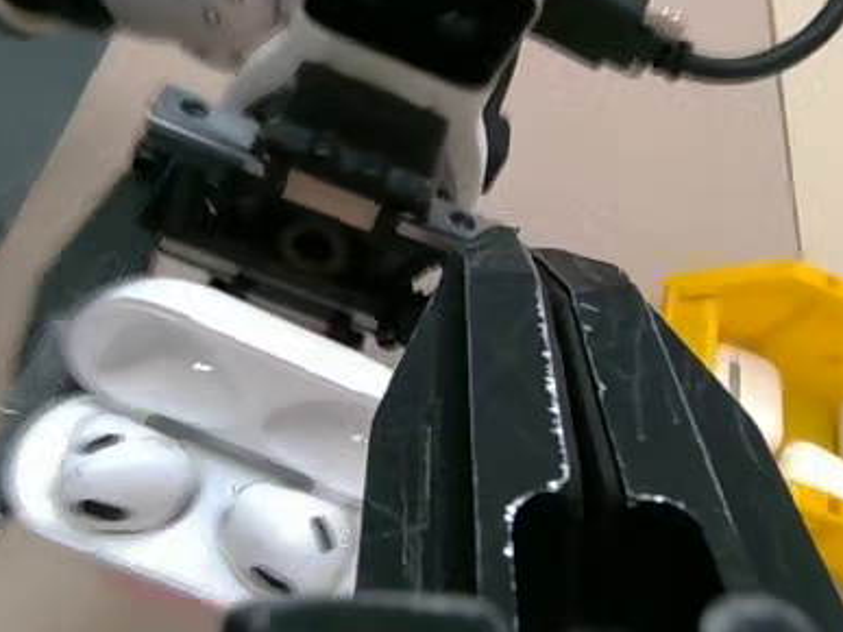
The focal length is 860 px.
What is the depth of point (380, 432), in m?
0.065
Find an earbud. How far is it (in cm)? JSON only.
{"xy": [127, 478], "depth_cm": 11.5}
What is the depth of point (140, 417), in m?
0.122
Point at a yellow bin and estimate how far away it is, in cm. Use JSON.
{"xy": [839, 341], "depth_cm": 40.7}
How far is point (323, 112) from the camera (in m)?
0.168
